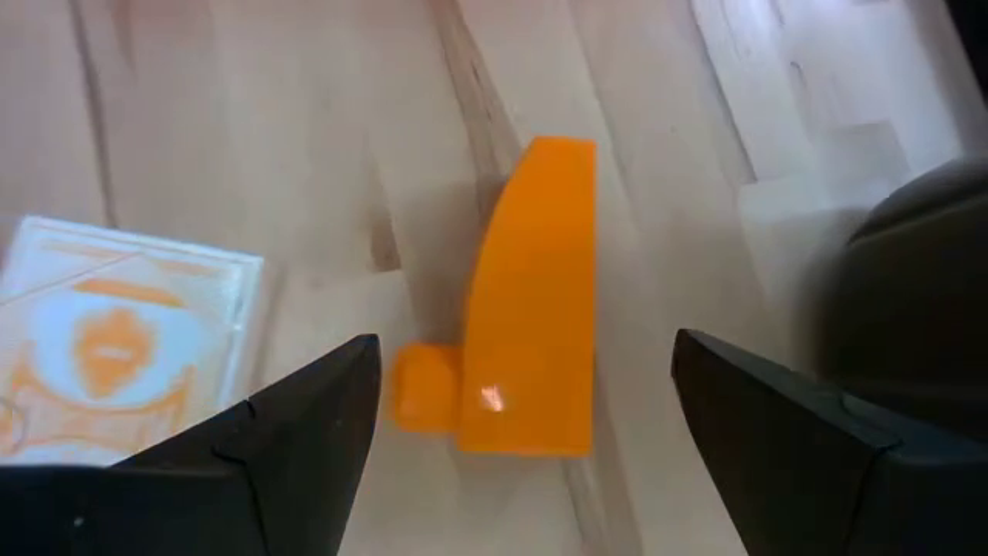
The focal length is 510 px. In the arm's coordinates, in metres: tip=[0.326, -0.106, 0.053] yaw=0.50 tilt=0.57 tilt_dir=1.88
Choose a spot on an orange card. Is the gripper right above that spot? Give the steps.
Orange card: at (115, 348)
Spot straight below the gripper: (512, 364)
Gap right in the picture ≈ -0.112 m
Gap up in the picture ≈ 0.003 m
Picture right, in the arm's axes = (cos(yaw), sin(yaw)) = (cos(0.50), sin(0.50)) = (0.878, 0.479)
Picture up, in the arm's axes = (-sin(yaw), cos(yaw)) = (-0.479, 0.878)
Move = gap right · picture right + gap up · picture up = -0.112 · (0.878, 0.479) + 0.003 · (-0.479, 0.878) = (-0.100, -0.051) m
New position = tip + move = (0.326, -0.106) + (-0.100, -0.051) = (0.226, -0.157) m
Distance to move = √((-0.100)² + (-0.051)²) = 0.112 m
Lined up (within 0.02 m)? 0.112 ≥ 0.02, so no
